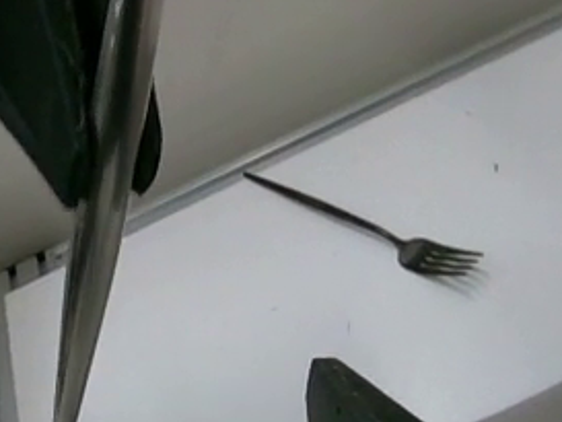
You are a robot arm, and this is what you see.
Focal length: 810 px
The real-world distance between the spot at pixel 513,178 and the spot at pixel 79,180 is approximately 49.5cm.
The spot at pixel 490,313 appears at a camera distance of 51.7cm.
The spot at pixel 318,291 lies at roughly 56.8cm from the camera.
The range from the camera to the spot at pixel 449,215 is 57.9cm.
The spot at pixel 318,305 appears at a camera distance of 55.9cm.
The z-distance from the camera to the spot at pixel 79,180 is 12.8cm.
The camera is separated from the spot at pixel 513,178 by 58.4cm.
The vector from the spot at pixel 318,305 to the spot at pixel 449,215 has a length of 11.1cm.
